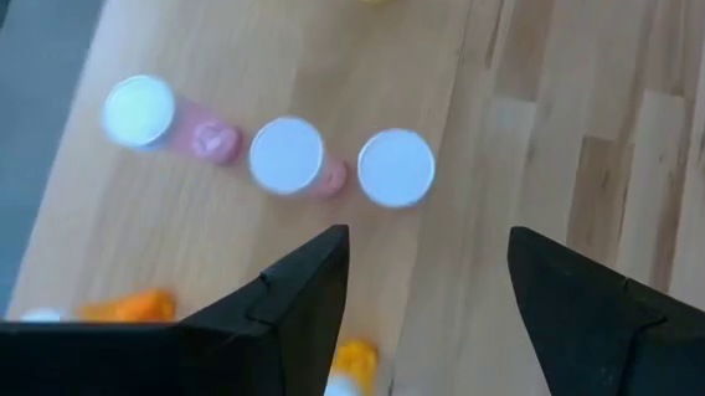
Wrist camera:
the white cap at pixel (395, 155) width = 0.03 meters
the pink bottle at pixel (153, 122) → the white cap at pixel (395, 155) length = 0.09 meters
